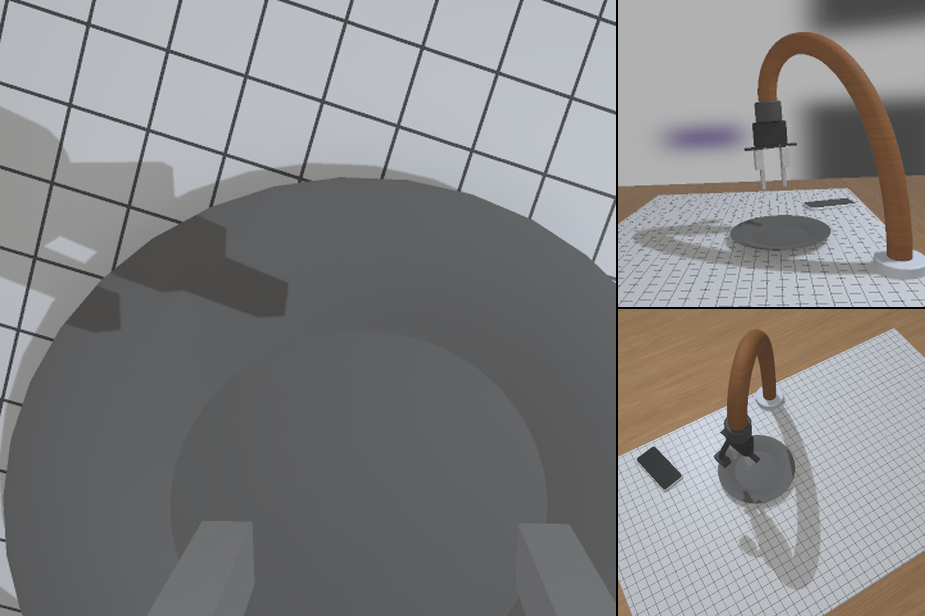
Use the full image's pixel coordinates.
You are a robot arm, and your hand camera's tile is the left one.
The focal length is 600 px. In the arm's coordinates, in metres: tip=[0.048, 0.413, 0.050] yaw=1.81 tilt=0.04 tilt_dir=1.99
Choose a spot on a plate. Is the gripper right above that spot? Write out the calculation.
Plate: at (354, 415)
Spot straight below the gripper: (371, 382)
Gap right in the picture: about -0.006 m
Gap up in the picture: about -0.011 m
Picture right, in the arm's axes = (cos(yaw), sin(yaw)) = (cos(1.81), sin(1.81)) = (-0.237, 0.972)
Picture up, in the arm's axes = (-sin(yaw), cos(yaw)) = (-0.972, -0.237)
Move = gap right * picture right + gap up * picture up = -0.006 * (-0.237, 0.972) + (-0.011) * (-0.972, -0.237) = (0.012, -0.003) m
Target = tip + move = (0.048, 0.413) + (0.012, -0.003) = (0.060, 0.410) m
Length of the move = sqrt(0.012^2 + (-0.003)^2) = 0.012 m
Lined up (within 0.02 m)? 0.012 < 0.02, so yes
